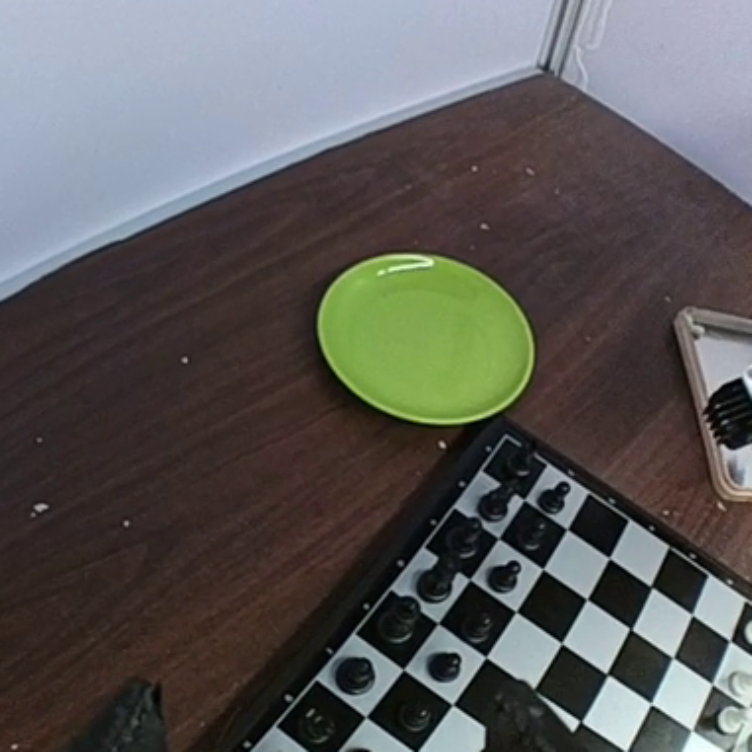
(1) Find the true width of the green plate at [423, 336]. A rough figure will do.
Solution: 0.15 meters.
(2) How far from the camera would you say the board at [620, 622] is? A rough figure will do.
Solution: 0.33 meters.
